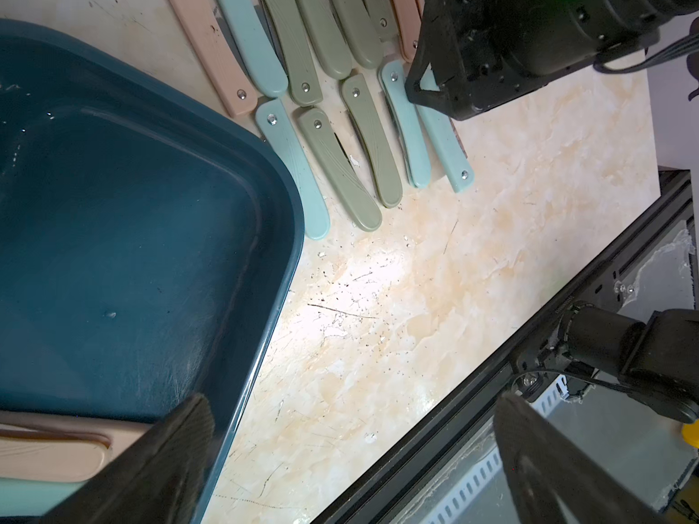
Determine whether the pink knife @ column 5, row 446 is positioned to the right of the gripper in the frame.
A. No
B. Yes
A. No
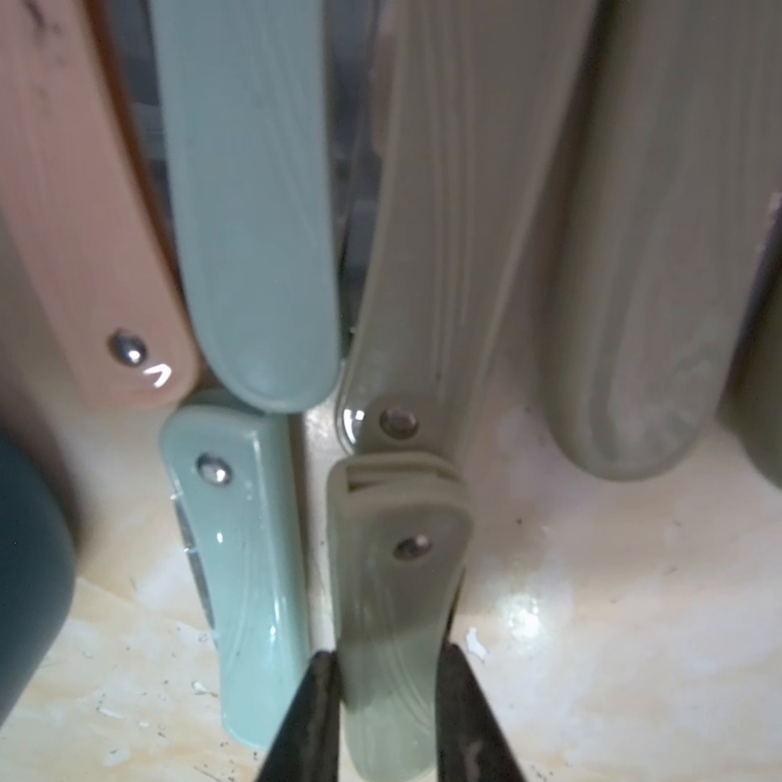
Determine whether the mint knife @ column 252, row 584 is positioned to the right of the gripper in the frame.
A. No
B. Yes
A. No
